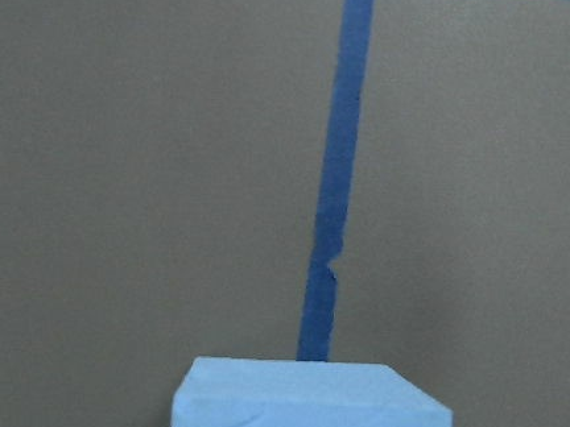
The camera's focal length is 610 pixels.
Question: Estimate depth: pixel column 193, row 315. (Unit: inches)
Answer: 7.7

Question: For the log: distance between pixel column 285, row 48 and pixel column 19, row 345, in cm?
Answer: 13.2

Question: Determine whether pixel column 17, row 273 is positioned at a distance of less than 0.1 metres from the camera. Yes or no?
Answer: No

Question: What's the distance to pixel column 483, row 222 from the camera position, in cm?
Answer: 20.5

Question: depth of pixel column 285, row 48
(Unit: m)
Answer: 0.205

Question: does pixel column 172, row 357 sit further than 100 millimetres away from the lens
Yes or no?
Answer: Yes

